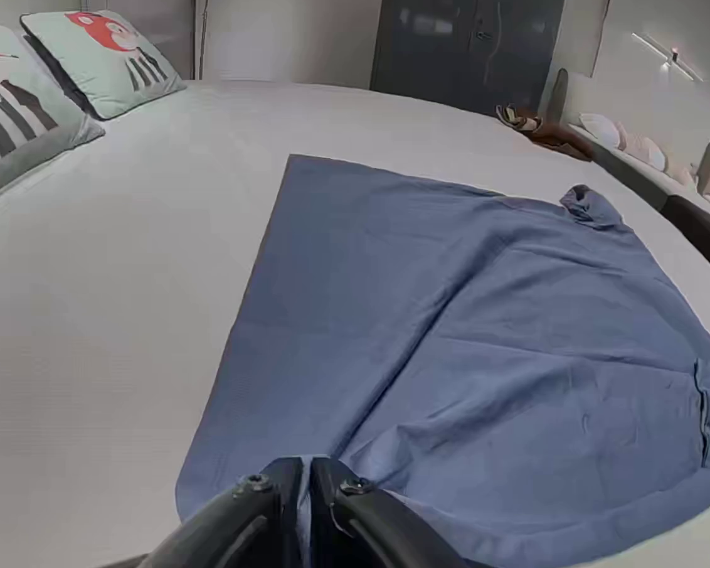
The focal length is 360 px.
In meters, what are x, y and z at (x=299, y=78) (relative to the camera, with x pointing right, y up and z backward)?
(-0.385, 1.587, -2.451)

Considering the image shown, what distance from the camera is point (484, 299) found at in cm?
28.6

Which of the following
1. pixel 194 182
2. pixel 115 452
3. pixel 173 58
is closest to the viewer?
pixel 115 452

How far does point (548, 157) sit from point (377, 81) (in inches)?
83.20

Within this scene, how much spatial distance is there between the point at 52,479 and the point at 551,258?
462 millimetres

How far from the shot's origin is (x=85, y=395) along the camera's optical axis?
161 millimetres

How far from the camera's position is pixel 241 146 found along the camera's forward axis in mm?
502

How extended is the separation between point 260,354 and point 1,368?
0.185m

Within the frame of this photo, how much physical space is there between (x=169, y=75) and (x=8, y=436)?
107.4 cm

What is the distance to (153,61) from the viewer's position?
0.778 m

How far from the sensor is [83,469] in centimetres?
12.8

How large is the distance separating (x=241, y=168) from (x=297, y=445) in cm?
37.2

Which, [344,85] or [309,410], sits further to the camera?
[344,85]

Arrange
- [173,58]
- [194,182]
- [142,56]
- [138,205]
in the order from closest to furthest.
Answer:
[138,205], [194,182], [142,56], [173,58]

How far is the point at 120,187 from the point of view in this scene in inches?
14.23

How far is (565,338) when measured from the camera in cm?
26.0

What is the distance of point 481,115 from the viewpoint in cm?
119.1

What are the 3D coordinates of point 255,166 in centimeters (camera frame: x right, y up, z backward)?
(-12.7, 15.6, -44.3)

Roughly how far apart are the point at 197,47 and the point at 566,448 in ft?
9.824

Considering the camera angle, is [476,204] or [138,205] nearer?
[138,205]

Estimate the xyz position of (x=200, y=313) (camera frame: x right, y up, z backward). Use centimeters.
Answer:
(-10.5, -1.9, -22.8)

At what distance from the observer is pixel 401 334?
0.240 meters
